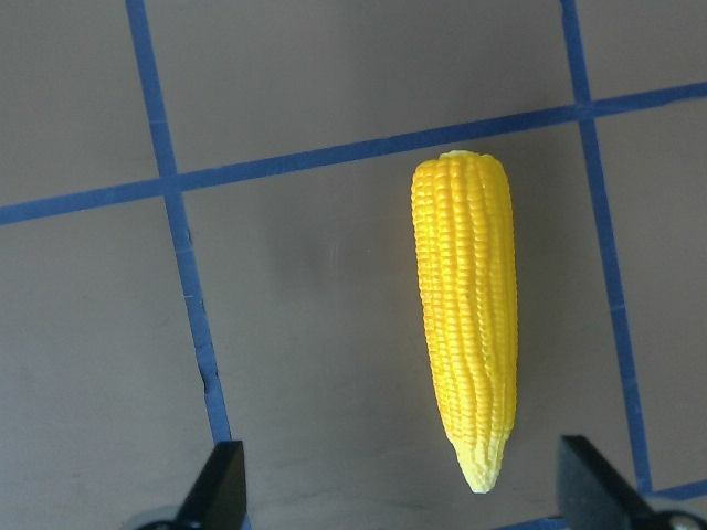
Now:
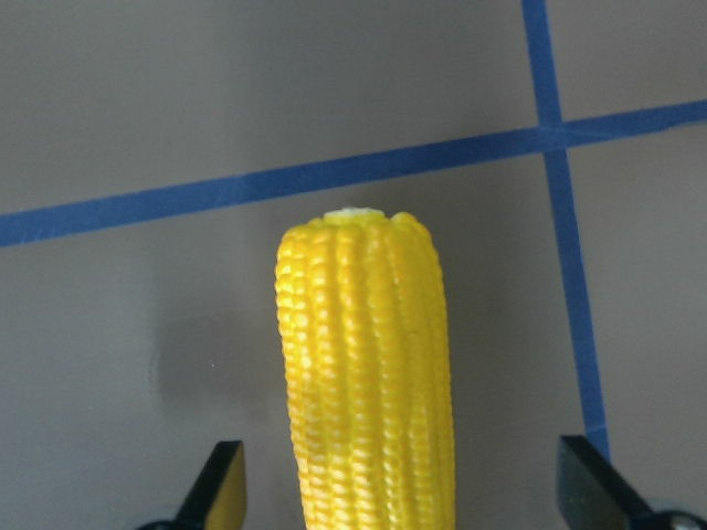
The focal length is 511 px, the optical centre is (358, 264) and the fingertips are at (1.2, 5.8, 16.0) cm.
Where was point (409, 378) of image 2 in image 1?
[490, 240]
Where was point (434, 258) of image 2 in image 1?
[505, 179]
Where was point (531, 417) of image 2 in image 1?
[571, 297]
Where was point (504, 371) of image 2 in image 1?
[552, 265]
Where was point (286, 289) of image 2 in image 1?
[420, 195]
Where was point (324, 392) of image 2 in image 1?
[442, 249]
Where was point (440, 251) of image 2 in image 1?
[508, 176]
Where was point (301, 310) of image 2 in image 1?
[429, 204]
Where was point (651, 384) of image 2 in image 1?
[658, 279]
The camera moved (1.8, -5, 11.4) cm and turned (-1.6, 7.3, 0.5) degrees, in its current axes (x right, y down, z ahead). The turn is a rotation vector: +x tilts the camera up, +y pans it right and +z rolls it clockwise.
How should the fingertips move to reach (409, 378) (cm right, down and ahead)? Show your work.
Match in image 1: (490, 240)
Lens distortion: small
With the camera's turn undone = (490, 240) rotated by (1.6, -7.3, -0.5) degrees = (422, 226)
Shift in y = 226 - 378 = -152 px
Pixels from centre = 226 - 264 = -38 px
Depth = (focal length · move down - pixels from centre · move ahead) / shift = (511 · (-5) - (-38) · 11.4) / (-152) = (-2555 - (-433.2)) / (-152) = -2121.8 / (-152) = 14.0 cm
Right of the camera = (x - centre x) · depth / focal length = (409 - 358) · 14.0 / 511 = 1.4 cm
Down from the camera = (y - centre y) · depth / focal length = (378 - 264) · 14.0 / 511 = 3.1 cm
From the fingertips = (right, down, depth) - fingertips = (1.4, 3.1, 14.0) - (1.2, 5.8, 16.0) = (0.2, -2.7, -2.0) cm
Between the fingers? no
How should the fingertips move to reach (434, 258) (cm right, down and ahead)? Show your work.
Match in image 1: (505, 179)
Lens distortion: small
With the camera's turn undone = (505, 179) rotated by (1.6, -7.3, -0.5) degrees = (436, 166)
Shift in y = 166 - 258 = -92 px
Pixels from centre = 166 - 264 = -98 px
Depth = (focal length · move down - pixels from centre · move ahead) / shift = (511 · (-5) - (-98) · 11.4) / (-92) = (-2555 - (-1117.2)) / (-92) = -1437.8 / (-92) = 15.6 cm
Right of the camera = (x - centre x) · depth / focal length = (434 - 358) · 15.6 / 511 = 2.3 cm
Down from the camera = (y - centre y) · depth / focal length = (258 - 264) · 15.6 / 511 = -0.2 cm
From the fingertips = (right, down, depth) - fingertips = (2.3, -0.2, 15.6) - (1.2, 5.8, 16.0) = (1.1, -6.0, -0.4) cm
Between the fingers? no
